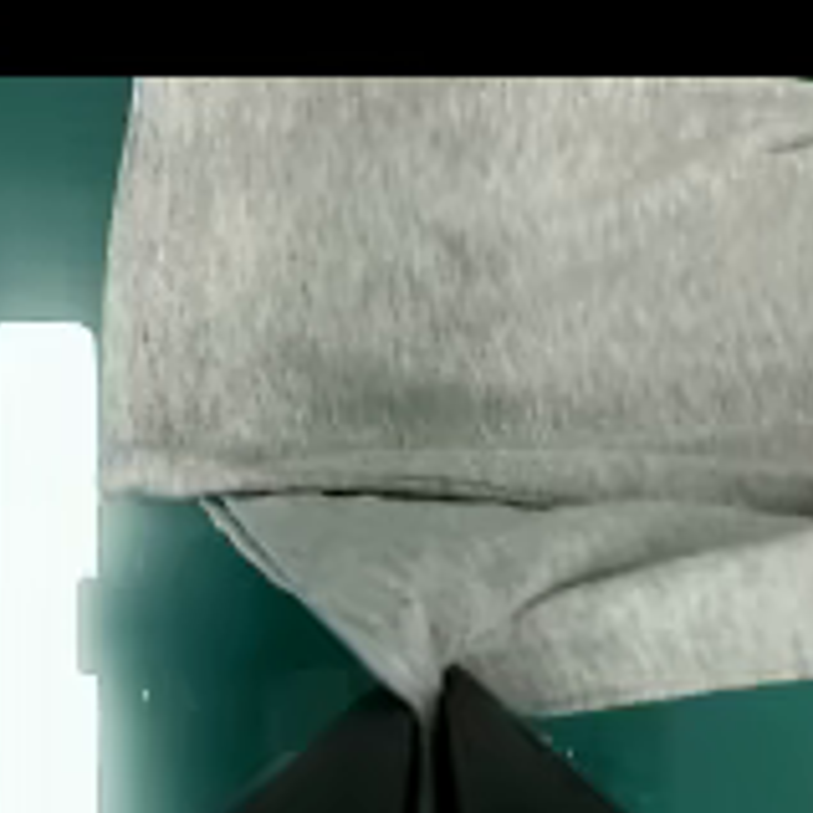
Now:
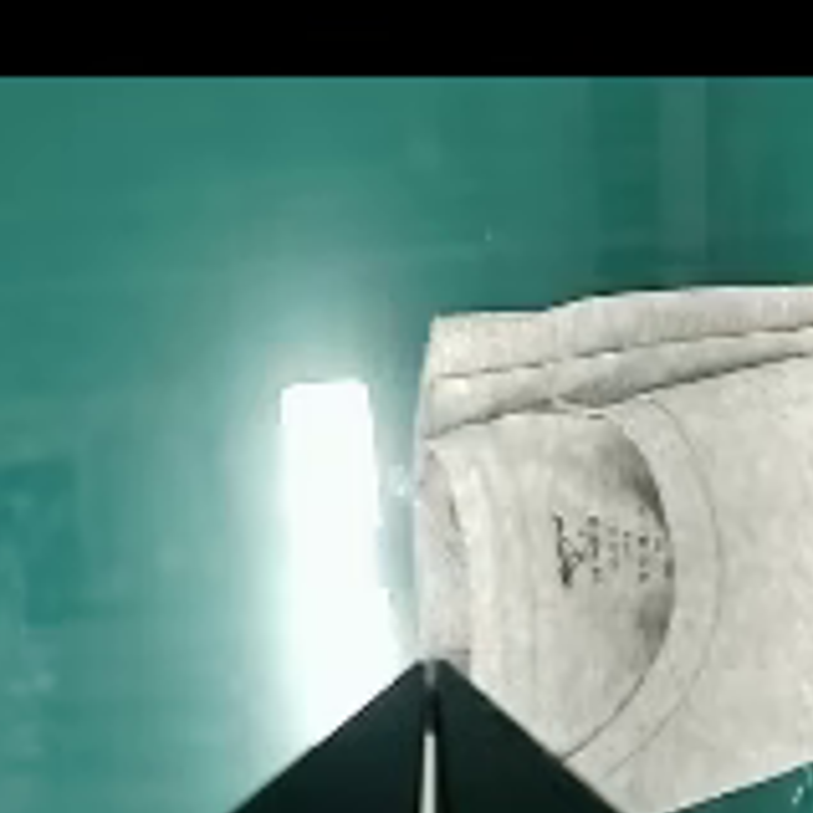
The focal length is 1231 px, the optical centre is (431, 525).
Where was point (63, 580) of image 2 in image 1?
out of view
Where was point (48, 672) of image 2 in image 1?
out of view
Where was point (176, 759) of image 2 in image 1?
out of view
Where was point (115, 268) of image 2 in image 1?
out of view
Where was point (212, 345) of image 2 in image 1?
out of view
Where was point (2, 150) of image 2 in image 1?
out of view
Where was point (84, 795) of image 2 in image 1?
out of view
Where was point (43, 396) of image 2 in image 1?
out of view
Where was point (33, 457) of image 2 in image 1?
out of view
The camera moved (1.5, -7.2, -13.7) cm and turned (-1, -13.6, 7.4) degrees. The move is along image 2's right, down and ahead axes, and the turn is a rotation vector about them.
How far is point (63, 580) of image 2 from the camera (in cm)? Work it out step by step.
Same point in image 1: out of view, so can't triangulate
Depth ≈ 43.5 cm
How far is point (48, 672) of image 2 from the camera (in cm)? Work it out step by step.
Same point in image 1: out of view, so can't triangulate
Depth ≈ 43.8 cm
